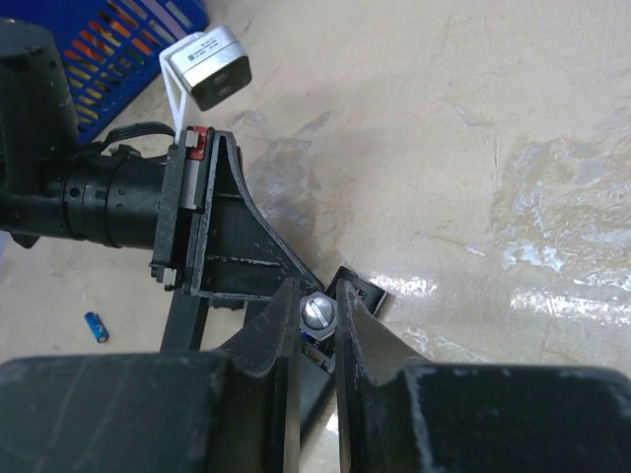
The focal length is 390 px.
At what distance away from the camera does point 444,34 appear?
0.28 meters

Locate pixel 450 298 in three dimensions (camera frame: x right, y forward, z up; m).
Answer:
(0.074, 0.225, -0.032)

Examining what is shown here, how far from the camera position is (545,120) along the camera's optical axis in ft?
0.74

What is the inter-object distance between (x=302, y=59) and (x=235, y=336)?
0.33 metres

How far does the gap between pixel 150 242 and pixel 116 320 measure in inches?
7.99

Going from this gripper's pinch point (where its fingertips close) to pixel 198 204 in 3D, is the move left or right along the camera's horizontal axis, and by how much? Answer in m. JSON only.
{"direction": "left", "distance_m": 0.070}

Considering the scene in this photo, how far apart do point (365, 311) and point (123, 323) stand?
0.35 metres

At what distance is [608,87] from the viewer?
0.21 m

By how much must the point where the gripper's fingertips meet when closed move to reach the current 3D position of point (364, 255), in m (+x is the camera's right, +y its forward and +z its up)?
(0.029, 0.114, 0.009)

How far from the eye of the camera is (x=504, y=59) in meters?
0.25

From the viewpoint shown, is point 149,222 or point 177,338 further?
point 177,338

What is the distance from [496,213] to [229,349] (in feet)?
0.63

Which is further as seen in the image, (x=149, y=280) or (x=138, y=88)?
(x=138, y=88)

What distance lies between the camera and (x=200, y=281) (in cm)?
22.1

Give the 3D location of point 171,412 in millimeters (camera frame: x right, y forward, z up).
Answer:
(-13, 32, -14)

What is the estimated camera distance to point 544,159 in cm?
22.0

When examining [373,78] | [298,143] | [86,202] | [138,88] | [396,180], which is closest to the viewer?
[86,202]

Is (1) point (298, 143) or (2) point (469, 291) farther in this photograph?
(1) point (298, 143)

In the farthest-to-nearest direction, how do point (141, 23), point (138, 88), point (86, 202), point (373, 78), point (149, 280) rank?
1. point (138, 88)
2. point (141, 23)
3. point (149, 280)
4. point (373, 78)
5. point (86, 202)

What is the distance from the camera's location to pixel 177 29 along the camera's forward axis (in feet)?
1.51

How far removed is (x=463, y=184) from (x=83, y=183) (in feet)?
0.74

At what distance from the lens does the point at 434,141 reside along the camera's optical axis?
261 mm

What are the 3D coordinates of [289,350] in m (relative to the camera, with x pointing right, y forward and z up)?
(-0.007, 0.083, -0.023)

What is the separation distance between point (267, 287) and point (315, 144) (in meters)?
0.14

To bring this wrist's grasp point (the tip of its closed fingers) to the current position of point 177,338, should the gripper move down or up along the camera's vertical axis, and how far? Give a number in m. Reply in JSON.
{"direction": "down", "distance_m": 0.061}

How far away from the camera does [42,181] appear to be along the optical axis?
216 mm

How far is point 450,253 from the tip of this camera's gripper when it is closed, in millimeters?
114
